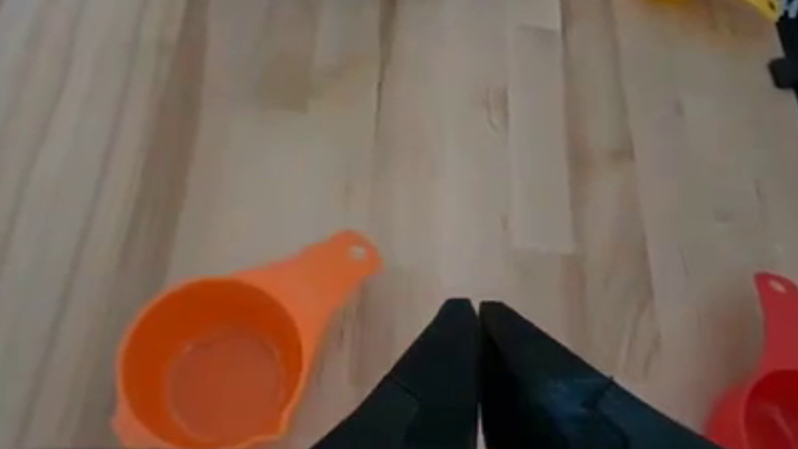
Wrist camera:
If a spotlight sweeping sideways lit the red measuring cup @ 786,417 first and then the orange cup @ 225,337, which way was it moving, left or right? left
From the camera's view, a person staring at the orange cup @ 225,337 hears 'look at the red measuring cup @ 786,417'. Which way do they turn, left or right? right
